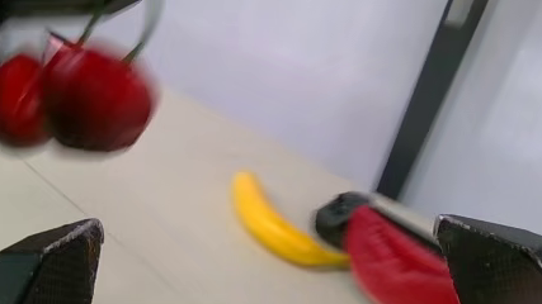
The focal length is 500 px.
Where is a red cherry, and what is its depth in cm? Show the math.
Pixel: (6, 103)
Opposite edges: (4, 63), (15, 146)
Span in the image = sqrt((15 - 4)^2 + (146 - 63)^2) = 84 px
Actual span ≈ 2.3 cm
Distance from the camera = focal length * actual span / span in the image = 500 * 2.3 / 84 = 13.7 cm
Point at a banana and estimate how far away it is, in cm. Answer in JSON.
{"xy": [295, 246], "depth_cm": 48.0}
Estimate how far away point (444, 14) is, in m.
0.695
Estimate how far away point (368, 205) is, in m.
0.531
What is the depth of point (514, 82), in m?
0.683
